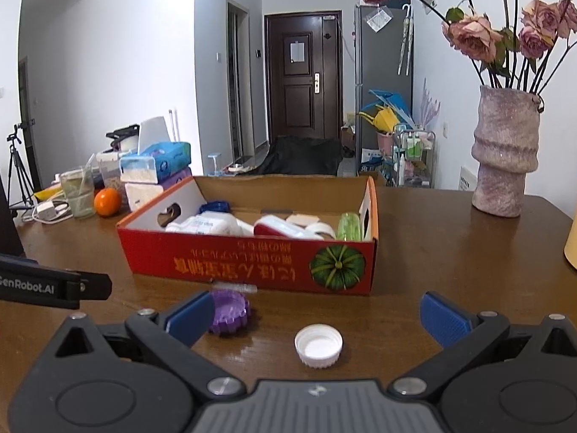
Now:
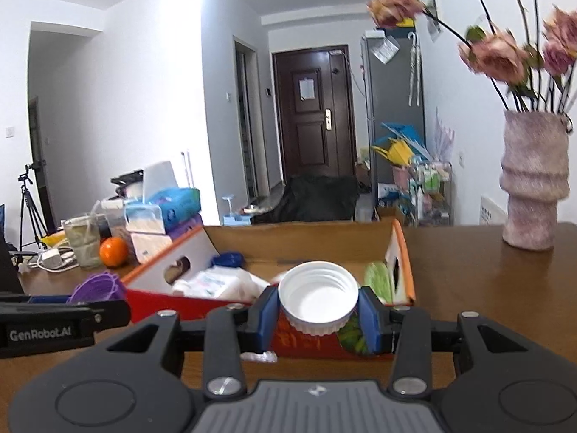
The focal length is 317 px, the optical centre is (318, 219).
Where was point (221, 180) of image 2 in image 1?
[208, 139]
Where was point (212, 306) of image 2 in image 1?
[201, 241]
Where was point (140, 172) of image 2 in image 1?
[135, 127]
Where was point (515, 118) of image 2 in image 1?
[489, 93]
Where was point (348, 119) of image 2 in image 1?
[336, 84]
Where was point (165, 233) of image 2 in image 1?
[157, 183]
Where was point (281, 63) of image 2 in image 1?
[273, 26]
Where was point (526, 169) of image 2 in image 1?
[495, 141]
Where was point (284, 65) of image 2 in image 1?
[276, 28]
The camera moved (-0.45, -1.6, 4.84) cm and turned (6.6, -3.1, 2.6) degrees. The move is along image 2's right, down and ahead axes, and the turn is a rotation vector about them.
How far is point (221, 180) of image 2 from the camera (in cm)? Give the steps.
In image 1: (208, 139)
Lens distortion: too large to triangulate
Depth ≈ 303.2 cm
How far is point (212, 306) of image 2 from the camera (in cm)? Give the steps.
In image 1: (201, 241)
Lens distortion: too large to triangulate
Depth ≈ 29.0 cm
